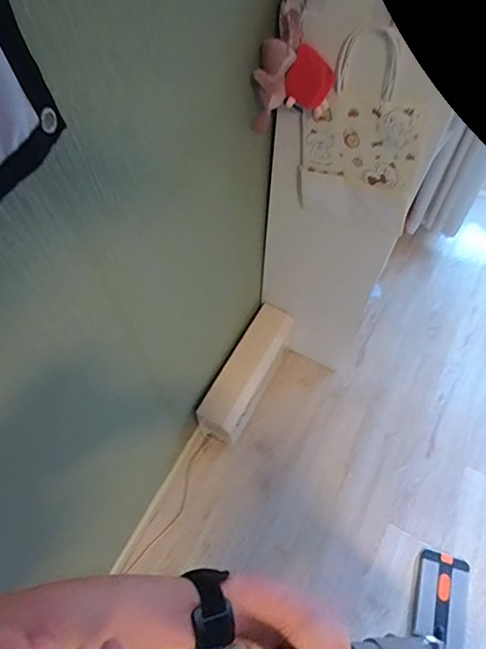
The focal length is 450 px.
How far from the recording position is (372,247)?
3.214ft

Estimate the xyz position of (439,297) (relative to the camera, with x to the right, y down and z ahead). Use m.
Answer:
(0.710, -0.097, 1.638)

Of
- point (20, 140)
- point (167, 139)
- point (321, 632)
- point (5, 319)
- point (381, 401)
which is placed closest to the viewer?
point (20, 140)

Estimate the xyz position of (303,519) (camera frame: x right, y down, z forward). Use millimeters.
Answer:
(168, 538, 1254)

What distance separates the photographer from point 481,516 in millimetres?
1272

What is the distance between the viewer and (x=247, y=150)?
2.655ft

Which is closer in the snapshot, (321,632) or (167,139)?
(321,632)

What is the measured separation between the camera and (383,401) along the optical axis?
4.685 feet

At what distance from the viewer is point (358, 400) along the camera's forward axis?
142.7 centimetres

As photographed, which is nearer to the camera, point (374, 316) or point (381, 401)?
point (381, 401)

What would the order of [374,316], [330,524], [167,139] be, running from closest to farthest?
[167,139], [330,524], [374,316]

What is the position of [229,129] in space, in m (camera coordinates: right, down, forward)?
(-0.021, -0.306, 0.714)

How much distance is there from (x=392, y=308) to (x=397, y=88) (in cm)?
102.7

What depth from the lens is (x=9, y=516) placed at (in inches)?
23.05

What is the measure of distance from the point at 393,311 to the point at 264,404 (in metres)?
0.585

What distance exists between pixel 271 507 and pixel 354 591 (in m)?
0.291

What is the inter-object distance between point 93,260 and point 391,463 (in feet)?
3.663

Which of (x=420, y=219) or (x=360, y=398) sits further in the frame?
(x=420, y=219)

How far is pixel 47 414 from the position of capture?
58.7 centimetres

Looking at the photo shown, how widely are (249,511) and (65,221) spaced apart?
1027 millimetres

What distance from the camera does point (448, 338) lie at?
1553 mm

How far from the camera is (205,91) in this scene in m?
0.608

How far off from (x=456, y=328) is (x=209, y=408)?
3.070 ft
